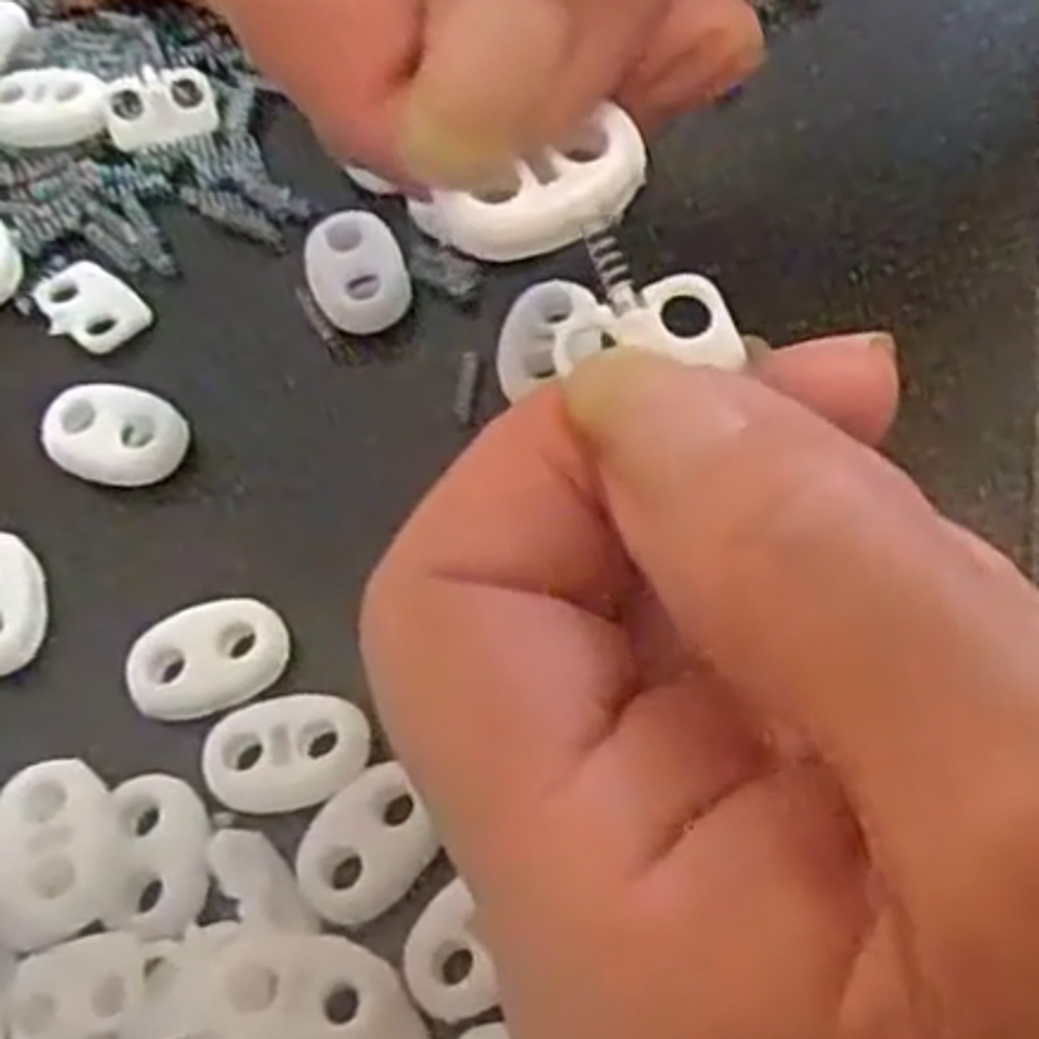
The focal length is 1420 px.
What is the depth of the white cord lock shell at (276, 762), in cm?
19.2
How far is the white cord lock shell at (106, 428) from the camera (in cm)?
22.2
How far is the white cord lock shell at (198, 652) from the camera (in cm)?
20.1
